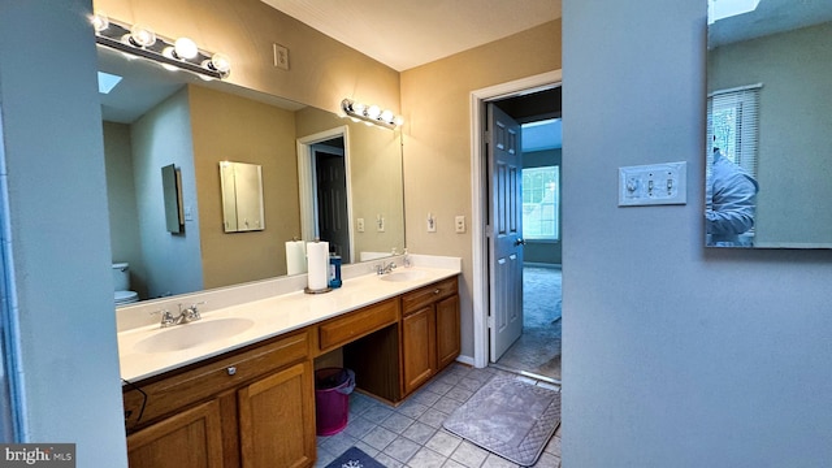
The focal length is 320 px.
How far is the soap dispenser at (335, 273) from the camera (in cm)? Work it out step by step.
Endpoints: (336, 254), (335, 288)
True size ≈ 22.8 cm
Size in pixels = √((336 - 335)² + (288 - 254)²) = 34 px
Depth = focal length · true size / size in pixels = 320 · 22.8 / 34 = 214.6 cm
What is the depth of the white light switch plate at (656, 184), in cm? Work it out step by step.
Endpoints: (618, 185), (686, 183)
True size ≈ 21.3 cm
Size in pixels = √((686 - 618)² + (185 - 183)²) = 68 px
Depth = focal length · true size / size in pixels = 320 · 21.3 / 68 = 100.2 cm
